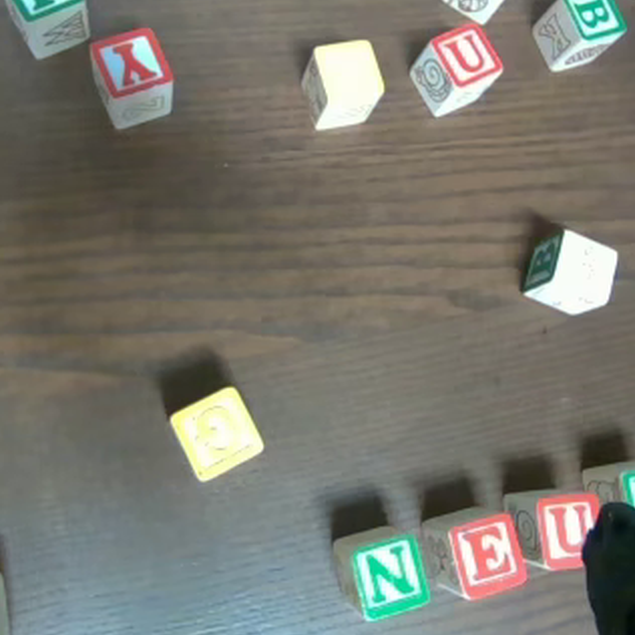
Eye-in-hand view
Going to the yellow cube at pixel (344, 85) after the yellow-faced cube at pixel (218, 437), would the gripper head left or right? Answer: right
Which would a vertical shutter slit moving right-to-left across the frame expose last, the yellow cube at pixel (344, 85) or the yellow-faced cube at pixel (218, 437)? Answer: the yellow-faced cube
